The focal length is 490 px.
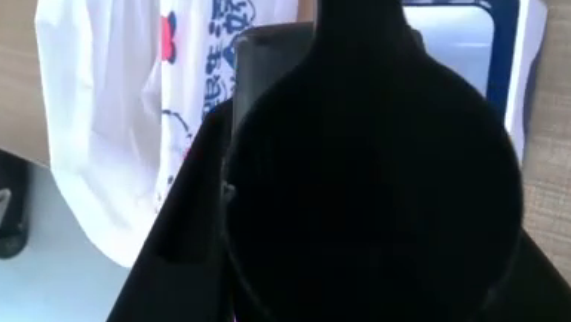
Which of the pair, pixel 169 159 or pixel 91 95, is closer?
pixel 169 159

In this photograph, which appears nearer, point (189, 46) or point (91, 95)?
point (189, 46)

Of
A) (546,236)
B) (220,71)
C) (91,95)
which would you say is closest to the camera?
(546,236)

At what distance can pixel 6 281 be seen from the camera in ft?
6.41

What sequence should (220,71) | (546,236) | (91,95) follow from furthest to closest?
(91,95) > (220,71) > (546,236)

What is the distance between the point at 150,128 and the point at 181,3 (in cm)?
16.9

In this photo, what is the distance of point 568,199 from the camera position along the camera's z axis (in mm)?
279

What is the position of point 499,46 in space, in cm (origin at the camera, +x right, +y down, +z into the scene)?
(10.7, -5.8, 24.6)

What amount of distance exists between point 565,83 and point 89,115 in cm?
35.7

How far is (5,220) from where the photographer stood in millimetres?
1780

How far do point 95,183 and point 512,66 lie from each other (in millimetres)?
330

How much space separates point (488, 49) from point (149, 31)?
0.967ft

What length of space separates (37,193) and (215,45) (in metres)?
1.78

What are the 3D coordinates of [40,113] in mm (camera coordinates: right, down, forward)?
(-293, -57, 570)

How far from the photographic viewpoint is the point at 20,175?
1795 mm

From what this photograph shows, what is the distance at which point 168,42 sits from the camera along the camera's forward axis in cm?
29.3

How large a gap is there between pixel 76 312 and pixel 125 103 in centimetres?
150.9

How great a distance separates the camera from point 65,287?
1733 millimetres

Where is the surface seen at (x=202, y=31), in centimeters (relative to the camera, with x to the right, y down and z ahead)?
(-5.4, -8.4, 31.2)

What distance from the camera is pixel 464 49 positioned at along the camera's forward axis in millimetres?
253

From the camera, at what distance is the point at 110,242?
38.7 centimetres

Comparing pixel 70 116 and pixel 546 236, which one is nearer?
pixel 546 236

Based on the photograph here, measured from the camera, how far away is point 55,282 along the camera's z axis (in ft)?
5.80
